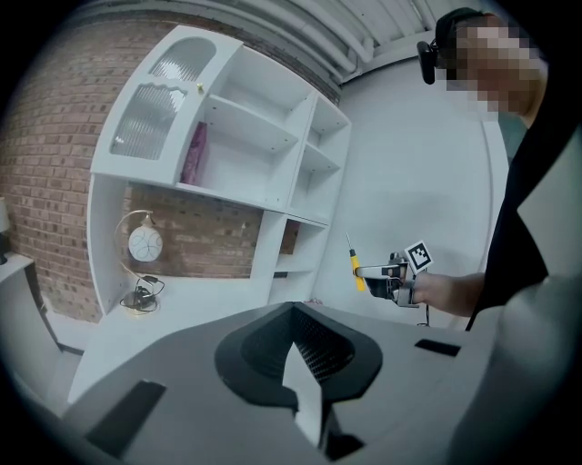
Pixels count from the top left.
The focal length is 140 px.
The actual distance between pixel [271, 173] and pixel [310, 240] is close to 44 cm.
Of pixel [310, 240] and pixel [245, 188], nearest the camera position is pixel [245, 188].
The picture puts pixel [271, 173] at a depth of 70 cm.
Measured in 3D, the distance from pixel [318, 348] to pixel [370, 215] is 82 cm.
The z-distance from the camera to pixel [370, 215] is 74 cm.
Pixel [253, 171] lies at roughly 68 cm from the camera.
